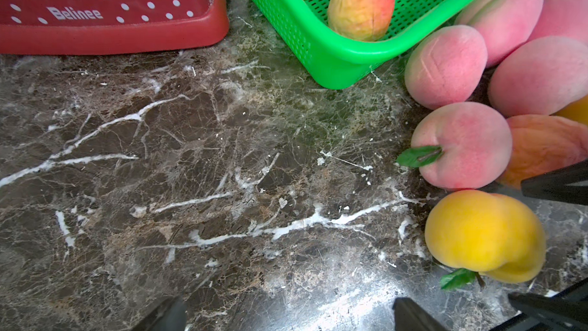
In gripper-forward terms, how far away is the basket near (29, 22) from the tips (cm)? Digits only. 19.6
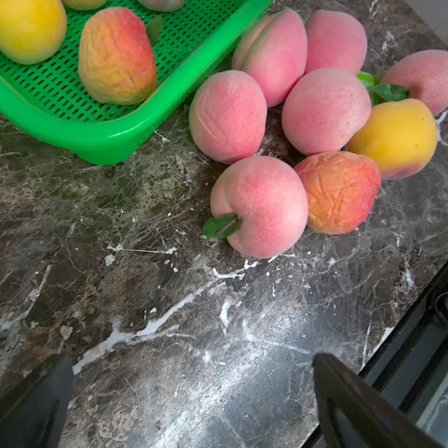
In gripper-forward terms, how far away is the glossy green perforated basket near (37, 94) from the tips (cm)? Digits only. 21.6
